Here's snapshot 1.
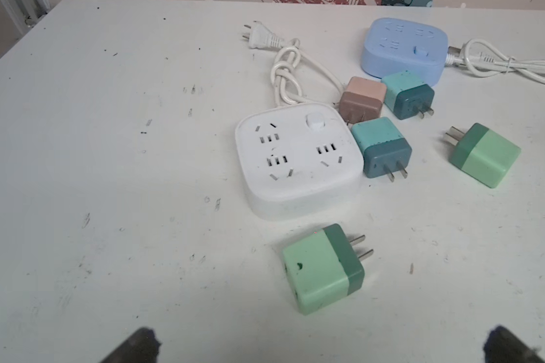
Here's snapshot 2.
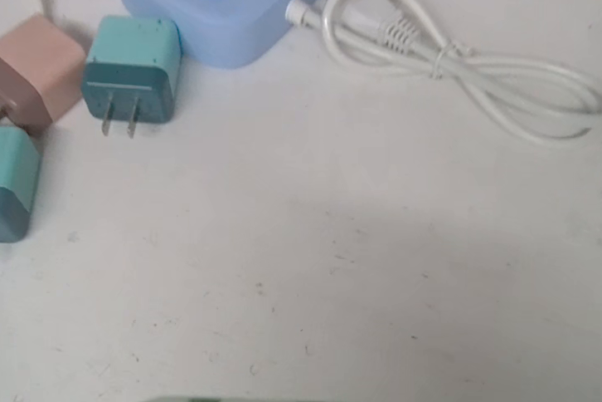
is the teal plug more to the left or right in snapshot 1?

right

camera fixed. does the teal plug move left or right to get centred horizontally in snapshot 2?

right

